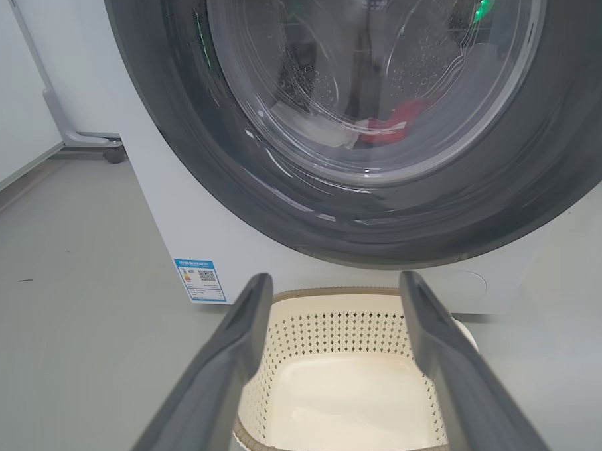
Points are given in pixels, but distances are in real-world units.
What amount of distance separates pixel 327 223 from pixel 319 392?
27.1 cm

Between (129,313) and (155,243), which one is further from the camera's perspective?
(155,243)

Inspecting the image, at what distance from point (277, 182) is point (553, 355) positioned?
0.54m

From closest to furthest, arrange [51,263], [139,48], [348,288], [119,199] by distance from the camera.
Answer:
[139,48], [348,288], [51,263], [119,199]

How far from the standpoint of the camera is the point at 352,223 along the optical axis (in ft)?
1.27

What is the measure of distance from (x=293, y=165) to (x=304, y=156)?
18 millimetres

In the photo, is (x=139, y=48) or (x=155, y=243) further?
(x=155, y=243)

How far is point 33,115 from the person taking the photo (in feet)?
3.31

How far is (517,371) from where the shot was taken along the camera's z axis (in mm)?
479

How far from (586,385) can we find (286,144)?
591 millimetres

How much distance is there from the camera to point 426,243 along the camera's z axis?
357 mm

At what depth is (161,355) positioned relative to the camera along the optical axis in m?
0.55

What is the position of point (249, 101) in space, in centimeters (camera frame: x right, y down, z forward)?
(-5.5, -13.9, 38.1)

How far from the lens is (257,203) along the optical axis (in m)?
0.40

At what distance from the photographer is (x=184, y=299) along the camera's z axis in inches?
25.52

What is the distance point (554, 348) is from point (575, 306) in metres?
0.13

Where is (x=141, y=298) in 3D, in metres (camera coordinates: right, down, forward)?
(-0.311, 0.145, 0.658)

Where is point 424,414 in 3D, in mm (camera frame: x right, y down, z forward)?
(179, 274, 435)

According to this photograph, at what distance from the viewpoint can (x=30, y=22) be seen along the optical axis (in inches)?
36.78

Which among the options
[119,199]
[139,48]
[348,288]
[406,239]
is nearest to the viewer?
[139,48]

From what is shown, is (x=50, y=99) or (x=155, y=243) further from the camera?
(x=50, y=99)

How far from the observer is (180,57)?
12.63 inches

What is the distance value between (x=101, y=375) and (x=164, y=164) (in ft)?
1.19
